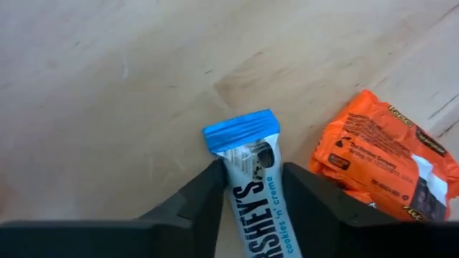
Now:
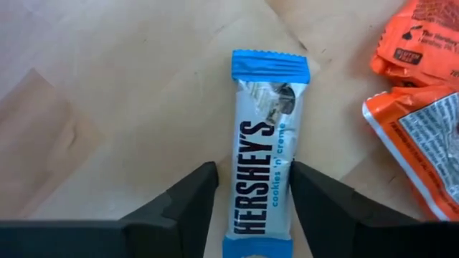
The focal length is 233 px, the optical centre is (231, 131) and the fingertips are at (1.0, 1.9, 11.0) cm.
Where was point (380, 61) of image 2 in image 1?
[317, 162]
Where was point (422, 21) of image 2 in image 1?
[350, 134]
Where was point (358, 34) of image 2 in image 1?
[301, 132]
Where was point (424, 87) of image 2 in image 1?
[351, 189]
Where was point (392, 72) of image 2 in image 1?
[326, 173]
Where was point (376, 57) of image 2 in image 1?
[313, 159]
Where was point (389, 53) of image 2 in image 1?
[325, 156]
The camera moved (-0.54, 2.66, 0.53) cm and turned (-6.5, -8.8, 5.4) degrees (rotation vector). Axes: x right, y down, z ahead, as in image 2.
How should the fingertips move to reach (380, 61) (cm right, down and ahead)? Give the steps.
Match in image 1: (317, 162)
Lens distortion: small
Without the rotation = (317, 162) rotated by (6.5, 8.8, -5.4) degrees = (361, 126)
Parallax in y = 126 - 61 = 65 px
Pixels from centre = 126 - 131 = -5 px
Depth = (focal length × move down - pixels from centre × move ahead) / parallax = (233 × 2.66 - (-5) × 0.53) / 65 = (619.78 - (-2.65)) / 65 = 622.43 / 65 = 9.6 cm
Right of the camera = (x - centre x) × depth / focal length = (380 - 231) × 9.6 / 233 = 6.1 cm
Down from the camera = (y - centre y) × depth / focal length = (61 - 131) × 9.6 / 233 = -2.9 cm
Offset = (right, down, depth) - fingertips = (6.1, -2.9, 9.6) - (1.0, 1.9, 11.0) = (5.1, -4.8, -1.4) cm
Would closing now pinch that exact spot? no
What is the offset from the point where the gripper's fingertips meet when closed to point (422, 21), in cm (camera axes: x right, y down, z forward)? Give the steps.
Match in image 1: (350, 134)
Lens distortion: small
Without the rotation = (350, 134) rotated by (6.5, 8.8, -5.4) degrees = (399, 92)
Parallax in y = 92 - 21 = 71 px
Pixels from centre = 92 - 131 = -39 px
Depth = (focal length × move down - pixels from centre × move ahead) / parallax = (233 × 2.66 - (-39) × 0.53) / 71 = (619.78 - (-20.67)) / 71 = 640.45 / 71 = 9.0 cm
Right of the camera = (x - centre x) × depth / focal length = (422 - 231) × 9.0 / 233 = 7.4 cm
Down from the camera = (y - centre y) × depth / focal length = (21 - 131) × 9.0 / 233 = -4.2 cm
Offset = (right, down, depth) - fingertips = (7.4, -4.2, 9.0) - (1.0, 1.9, 11.0) = (6.4, -6.1, -2.0) cm
Would closing now pinch that exact spot? no
